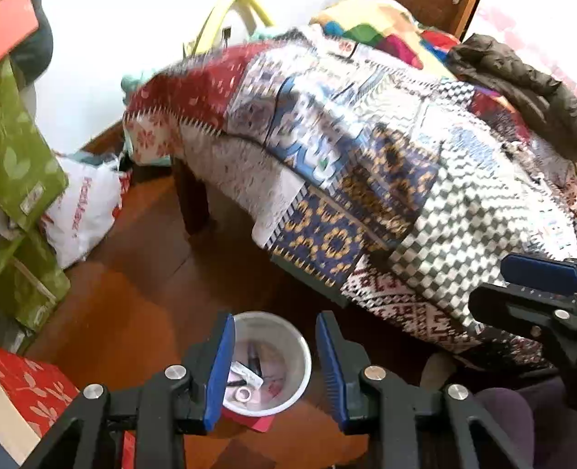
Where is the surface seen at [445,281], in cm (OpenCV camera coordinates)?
(22.0, 6.2, 34.6)

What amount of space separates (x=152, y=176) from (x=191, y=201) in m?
0.334

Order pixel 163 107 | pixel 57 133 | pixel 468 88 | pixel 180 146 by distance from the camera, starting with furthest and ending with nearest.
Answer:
pixel 57 133, pixel 468 88, pixel 180 146, pixel 163 107

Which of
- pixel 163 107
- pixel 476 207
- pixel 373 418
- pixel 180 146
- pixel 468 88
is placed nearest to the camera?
pixel 373 418

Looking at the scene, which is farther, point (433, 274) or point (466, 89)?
point (466, 89)

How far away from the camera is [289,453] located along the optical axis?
49.3 cm

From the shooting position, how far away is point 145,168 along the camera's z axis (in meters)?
0.872

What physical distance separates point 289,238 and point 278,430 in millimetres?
463

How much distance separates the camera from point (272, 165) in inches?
13.75

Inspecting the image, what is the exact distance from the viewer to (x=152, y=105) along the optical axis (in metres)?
0.398

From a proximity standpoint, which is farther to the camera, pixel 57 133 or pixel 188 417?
pixel 57 133

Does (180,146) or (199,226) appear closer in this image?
(180,146)

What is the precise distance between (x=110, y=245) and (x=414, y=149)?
31.03 inches

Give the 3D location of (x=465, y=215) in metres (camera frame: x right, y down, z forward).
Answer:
(0.256, -0.030, 0.350)

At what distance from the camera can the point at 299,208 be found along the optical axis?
0.358 meters

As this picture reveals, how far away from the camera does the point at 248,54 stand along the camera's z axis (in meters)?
0.357

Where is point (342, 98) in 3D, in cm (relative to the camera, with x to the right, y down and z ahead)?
(8.0, -20.0, 37.3)

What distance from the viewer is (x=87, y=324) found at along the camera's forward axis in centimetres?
56.4

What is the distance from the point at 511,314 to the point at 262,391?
0.581 m

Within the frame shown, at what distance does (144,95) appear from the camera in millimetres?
385

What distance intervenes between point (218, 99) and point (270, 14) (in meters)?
1.267

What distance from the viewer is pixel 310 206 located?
0.361 metres

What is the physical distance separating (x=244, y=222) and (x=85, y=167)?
48.5cm
